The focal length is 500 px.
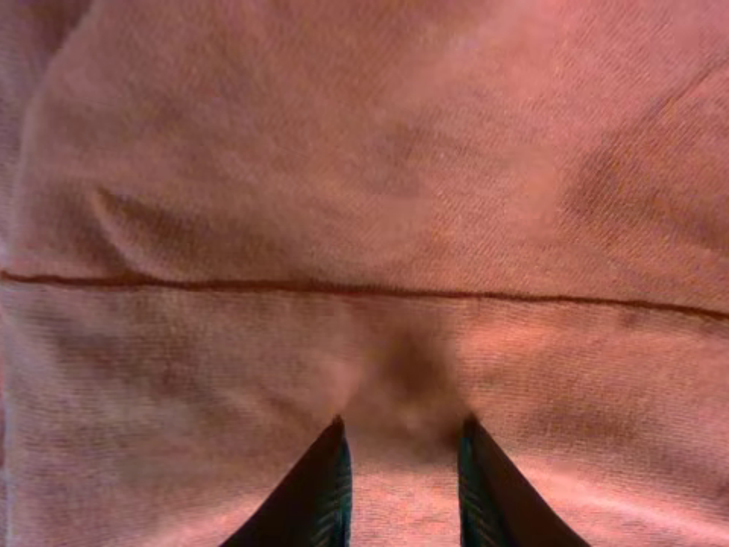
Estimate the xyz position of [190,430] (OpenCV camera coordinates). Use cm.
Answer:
(-3.5, 3.2, 10.4)

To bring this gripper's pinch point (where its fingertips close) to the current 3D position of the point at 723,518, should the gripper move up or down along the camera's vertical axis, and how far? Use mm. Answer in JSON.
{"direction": "down", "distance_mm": 20}

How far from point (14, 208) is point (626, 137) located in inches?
4.56

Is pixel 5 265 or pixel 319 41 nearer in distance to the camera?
pixel 319 41

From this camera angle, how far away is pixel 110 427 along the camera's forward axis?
0.105 metres

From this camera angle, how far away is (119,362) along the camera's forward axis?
0.103 metres

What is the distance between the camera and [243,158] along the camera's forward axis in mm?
90

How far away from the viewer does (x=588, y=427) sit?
0.099m

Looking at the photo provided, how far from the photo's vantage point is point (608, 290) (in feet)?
0.315

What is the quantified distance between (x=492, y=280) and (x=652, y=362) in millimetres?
38

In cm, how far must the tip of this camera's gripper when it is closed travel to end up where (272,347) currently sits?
3.3

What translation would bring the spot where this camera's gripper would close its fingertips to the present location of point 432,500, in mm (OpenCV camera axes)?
(8, 17, 15)

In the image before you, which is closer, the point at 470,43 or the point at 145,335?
the point at 470,43

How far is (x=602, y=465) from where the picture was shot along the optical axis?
0.099m

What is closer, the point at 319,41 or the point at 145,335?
the point at 319,41

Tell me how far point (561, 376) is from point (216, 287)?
0.073 metres

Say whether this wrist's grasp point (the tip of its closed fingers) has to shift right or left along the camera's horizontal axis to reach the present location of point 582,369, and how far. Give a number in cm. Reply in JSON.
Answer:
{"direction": "right", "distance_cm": 3.8}

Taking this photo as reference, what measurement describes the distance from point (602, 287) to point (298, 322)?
6.1cm

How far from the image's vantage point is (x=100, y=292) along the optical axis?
0.102 metres

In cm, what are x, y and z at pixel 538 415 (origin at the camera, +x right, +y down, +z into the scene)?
(3.6, 3.0, 10.0)

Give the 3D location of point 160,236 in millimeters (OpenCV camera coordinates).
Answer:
(-39, -7, 99)

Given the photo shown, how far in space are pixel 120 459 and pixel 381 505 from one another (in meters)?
0.056

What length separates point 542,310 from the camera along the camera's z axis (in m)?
0.096

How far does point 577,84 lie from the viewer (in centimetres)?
8.1

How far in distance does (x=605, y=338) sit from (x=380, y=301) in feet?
0.154
